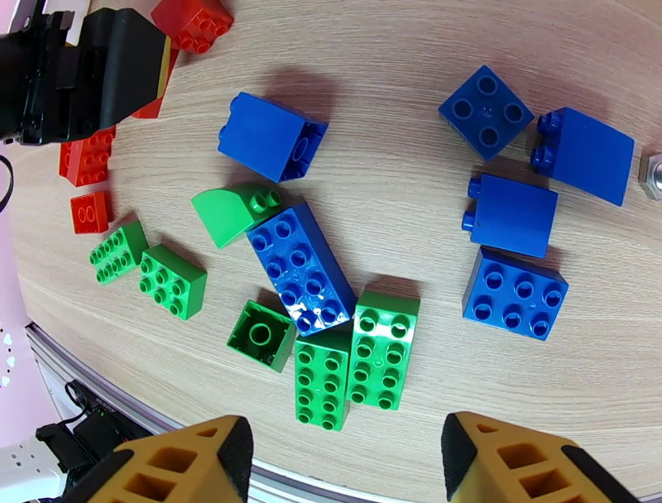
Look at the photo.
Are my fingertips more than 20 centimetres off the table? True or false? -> False
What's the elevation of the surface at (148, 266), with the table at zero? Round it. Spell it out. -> Two centimetres
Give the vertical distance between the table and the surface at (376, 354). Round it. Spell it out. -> Two centimetres
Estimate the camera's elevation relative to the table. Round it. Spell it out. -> Seventeen centimetres
